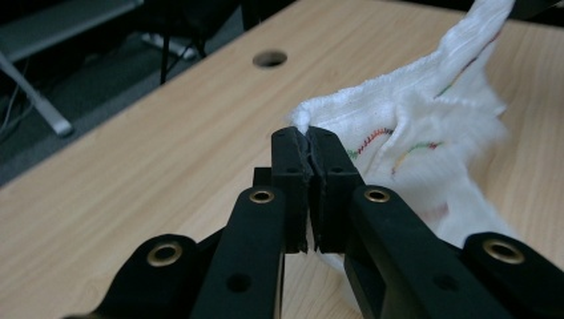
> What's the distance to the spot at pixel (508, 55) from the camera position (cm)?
I'd estimate 36.0 centimeters.
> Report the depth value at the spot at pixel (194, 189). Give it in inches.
About 10.5 inches from the camera.
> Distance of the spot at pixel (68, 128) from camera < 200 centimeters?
yep
